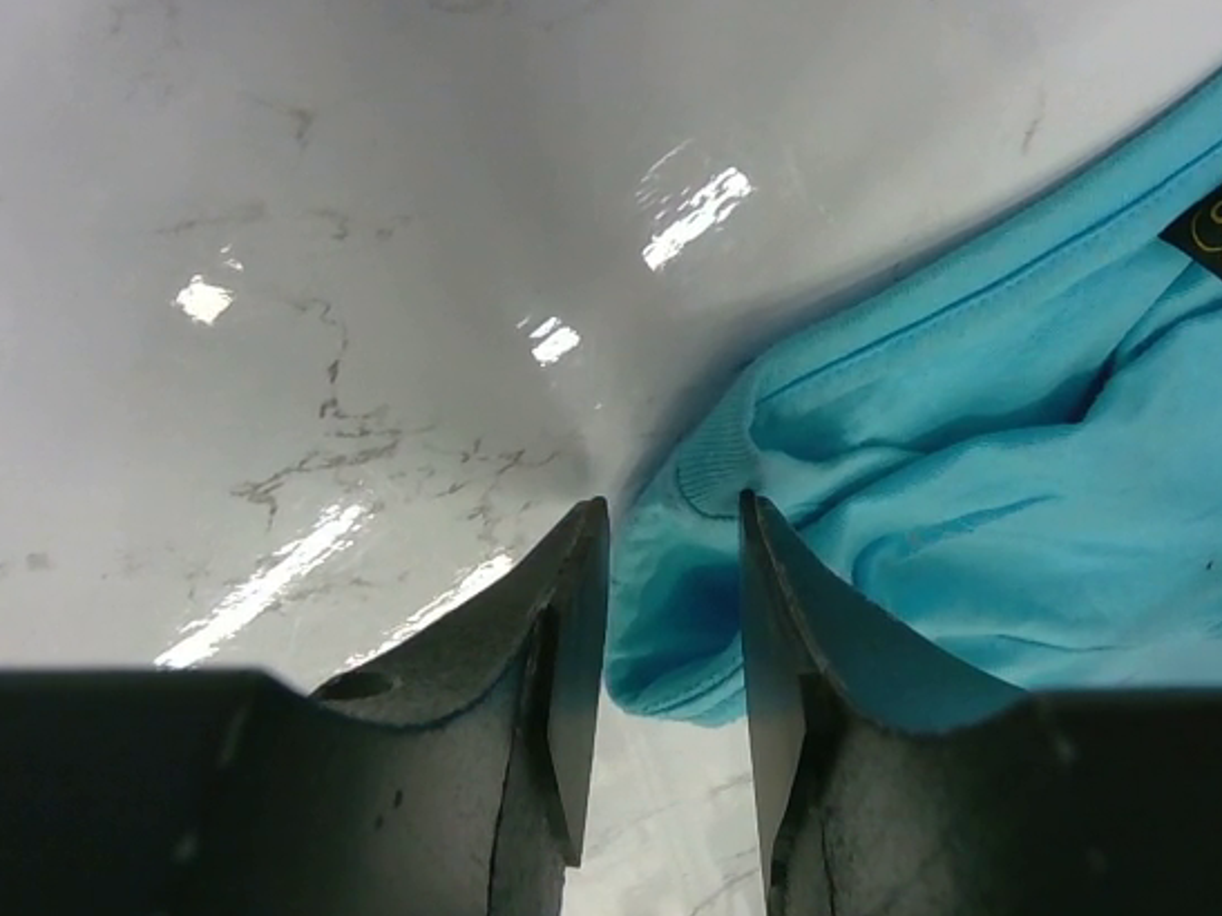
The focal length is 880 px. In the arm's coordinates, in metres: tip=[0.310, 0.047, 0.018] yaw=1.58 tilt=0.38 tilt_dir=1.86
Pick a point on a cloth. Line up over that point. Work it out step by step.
Cloth: pixel (1071, 450)
Spot straight below the gripper: (663, 508)
Error right in the image ≈ 0.088 m
Error up in the image ≈ -0.015 m (as if seen from straight overhead; perspective puts the point's pixel above the landing spot)
Image right, in the arm's axes = (cos(yaw), sin(yaw)) = (cos(1.58), sin(1.58)) = (-0.009, 1.000)
Image up, in the arm's axes = (-sin(yaw), cos(yaw)) = (-1.000, -0.009)
Move = error right * image right + error up * image up = 0.088 * (-0.009, 1.000) + (-0.015) * (-1.000, -0.009) = (0.014, 0.088) m
New position = tip + move = (0.310, 0.047) + (0.014, 0.088) = (0.324, 0.135) m
Length of the move = sqrt(0.014^2 + 0.088^2) = 0.089 m
Already lined up (within 0.02 m)? 0.089 >= 0.02, so no
